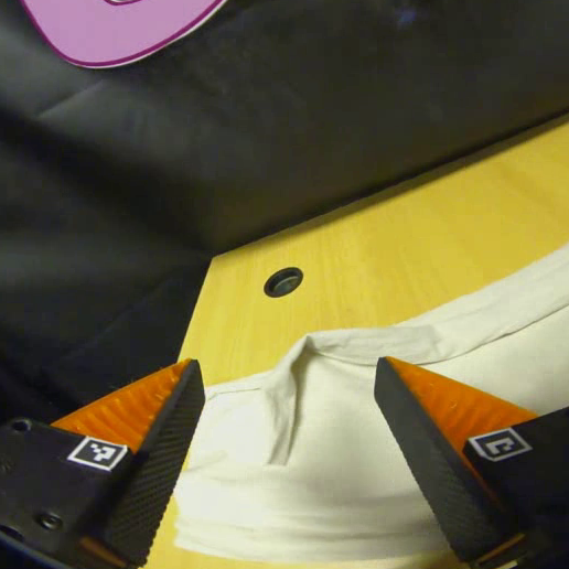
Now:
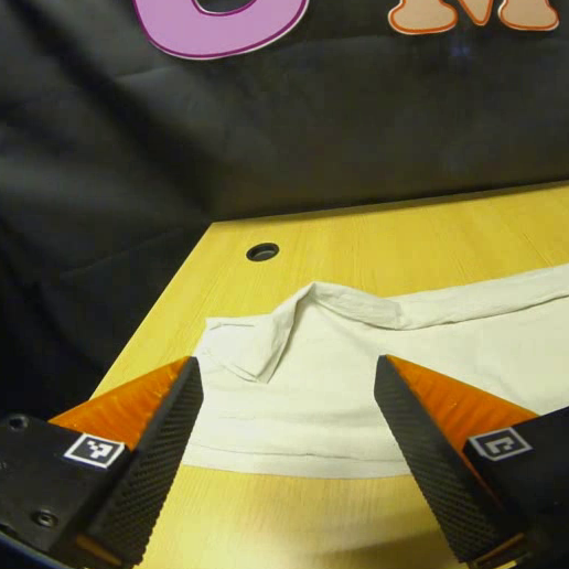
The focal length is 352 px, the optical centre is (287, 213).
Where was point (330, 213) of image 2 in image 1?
[350, 209]
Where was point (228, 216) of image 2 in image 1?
[229, 246]
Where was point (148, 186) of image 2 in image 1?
[122, 235]
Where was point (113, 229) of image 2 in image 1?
[100, 295]
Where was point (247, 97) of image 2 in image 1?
[204, 93]
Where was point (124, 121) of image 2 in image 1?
[65, 165]
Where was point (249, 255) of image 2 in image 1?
[268, 288]
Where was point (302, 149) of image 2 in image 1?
[294, 140]
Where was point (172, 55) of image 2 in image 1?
[95, 68]
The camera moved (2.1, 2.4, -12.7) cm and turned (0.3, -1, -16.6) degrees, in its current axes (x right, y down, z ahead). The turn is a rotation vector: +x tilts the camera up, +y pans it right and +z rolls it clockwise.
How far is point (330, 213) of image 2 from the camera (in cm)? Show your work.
In image 1: (350, 209)
Lens distortion: small
Corrected for the turn = (350, 209) rotated by (-0.3, 1, 16.6) degrees = (355, 230)
Parallax in x = 355 - 330 = 25 px
Pixels from centre = 355 - 287 = 68 px
Depth = (focal length * move right - pixels from centre * move ahead) / parallax = (352 * 2.1 - 68 * (-12.7)) / 25 = (739.2 - (-863.6)) / 25 = 1602.8 / 25 = 64.1 cm
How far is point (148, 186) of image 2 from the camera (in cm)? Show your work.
In image 1: (122, 235)
Lens distortion: too large to triangulate
Depth ≈ 59.9 cm
